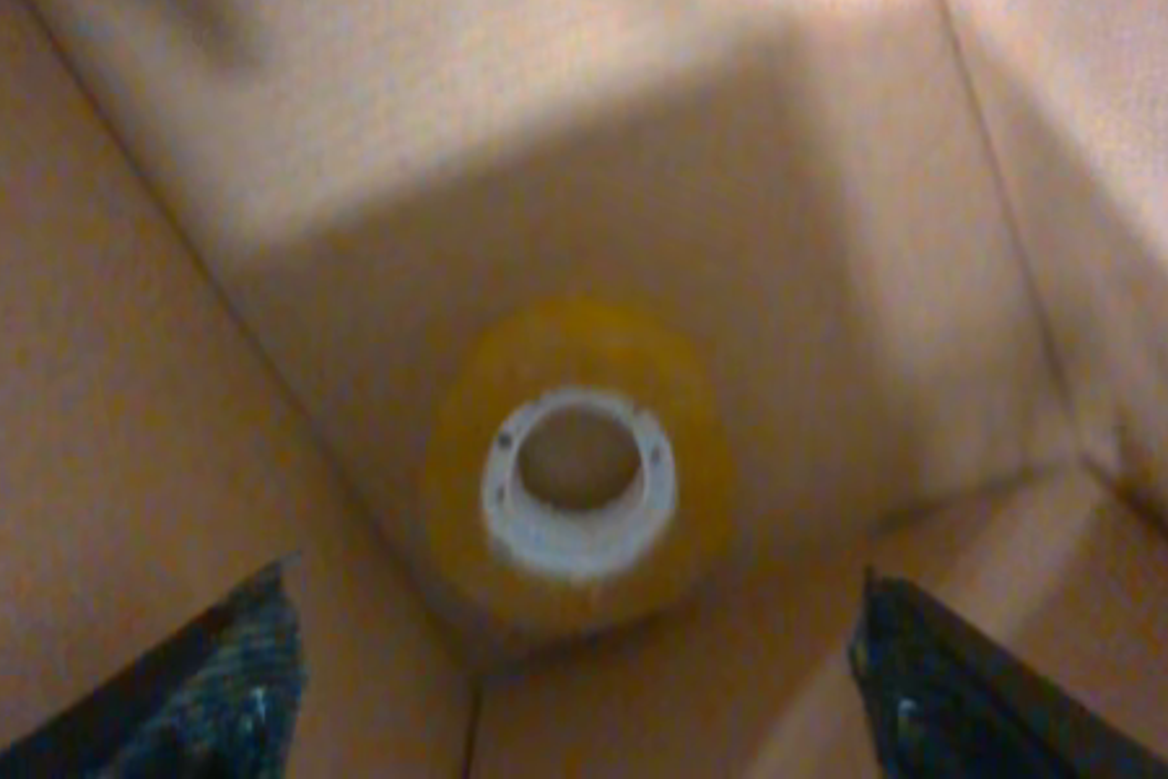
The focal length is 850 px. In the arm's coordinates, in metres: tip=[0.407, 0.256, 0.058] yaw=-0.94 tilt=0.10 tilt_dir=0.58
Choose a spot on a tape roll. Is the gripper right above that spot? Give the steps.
Tape roll: pixel (567, 556)
Where the gripper would land: (583, 393)
Error right in the picture ≈ -0.002 m
Error up in the picture ≈ -0.035 m
Picture right, in the arm's axes = (cos(yaw), sin(yaw)) = (cos(-0.94), sin(-0.94)) = (0.590, -0.808)
Picture up, in the arm's axes = (-sin(yaw), cos(yaw)) = (0.808, 0.590)
Move = error right × picture right + error up × picture up = -0.002 × (0.590, -0.808) + (-0.035) × (0.808, 0.590) = (-0.029, -0.019) m
Goal = tip + move = (0.407, 0.256) + (-0.029, -0.019) = (0.378, 0.237) m
Distance to move = √((-0.029)² + (-0.019)²) = 0.035 m
Lined up (within 0.02 m)? 0.035 ≥ 0.02, so no
